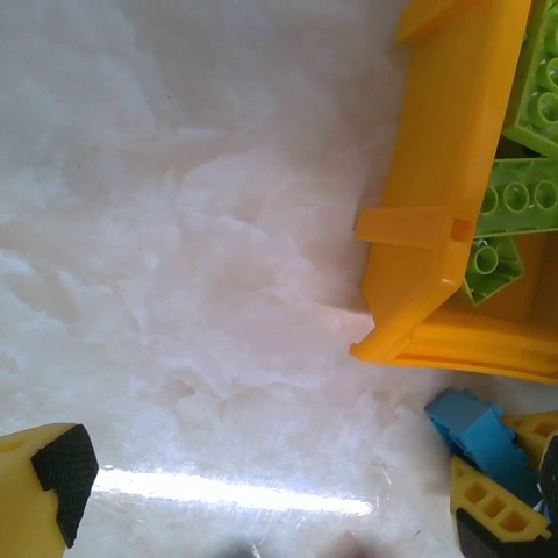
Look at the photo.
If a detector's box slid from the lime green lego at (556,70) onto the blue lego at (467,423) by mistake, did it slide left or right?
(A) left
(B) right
A
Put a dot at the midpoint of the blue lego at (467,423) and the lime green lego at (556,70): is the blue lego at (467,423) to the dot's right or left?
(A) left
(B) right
A
